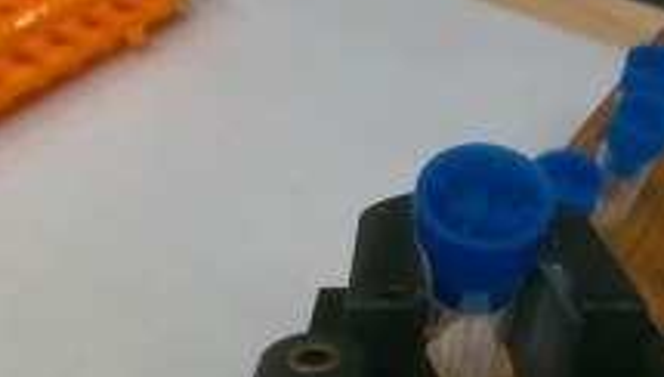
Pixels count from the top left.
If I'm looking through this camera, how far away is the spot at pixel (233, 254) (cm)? Roughly 30.0 cm.
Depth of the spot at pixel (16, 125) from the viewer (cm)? Roughly 37.4 cm.
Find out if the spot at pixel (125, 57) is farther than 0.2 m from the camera Yes.
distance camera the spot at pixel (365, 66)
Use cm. Roughly 39.5 cm.
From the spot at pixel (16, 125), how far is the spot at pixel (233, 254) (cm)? Roughly 15.6 cm.
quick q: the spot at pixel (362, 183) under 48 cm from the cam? Yes.
